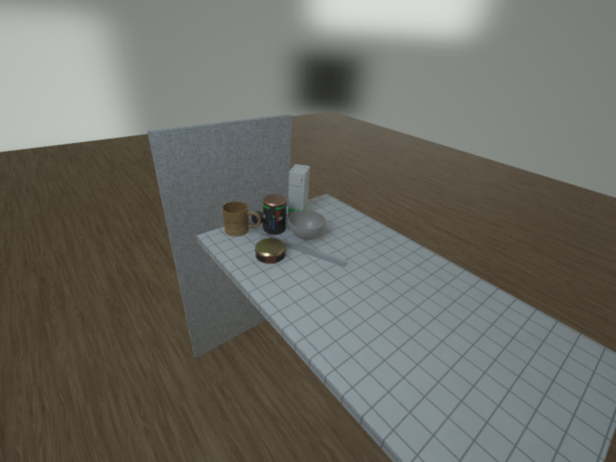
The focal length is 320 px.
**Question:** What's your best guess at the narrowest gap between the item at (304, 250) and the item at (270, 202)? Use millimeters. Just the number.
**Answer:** 18

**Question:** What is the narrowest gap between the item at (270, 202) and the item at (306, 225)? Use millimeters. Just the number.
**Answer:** 12

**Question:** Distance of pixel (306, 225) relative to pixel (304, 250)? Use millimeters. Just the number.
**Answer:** 134

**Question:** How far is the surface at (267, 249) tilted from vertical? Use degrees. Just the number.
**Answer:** 89

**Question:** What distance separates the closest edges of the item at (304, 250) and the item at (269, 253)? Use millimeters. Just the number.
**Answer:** 16

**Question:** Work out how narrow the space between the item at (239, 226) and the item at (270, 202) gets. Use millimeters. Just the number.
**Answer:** 8

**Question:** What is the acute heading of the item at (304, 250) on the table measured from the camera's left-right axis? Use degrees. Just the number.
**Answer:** 26

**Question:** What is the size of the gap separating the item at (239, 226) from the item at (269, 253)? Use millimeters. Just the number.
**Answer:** 77

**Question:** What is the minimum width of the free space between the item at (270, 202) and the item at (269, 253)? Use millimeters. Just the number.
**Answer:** 61

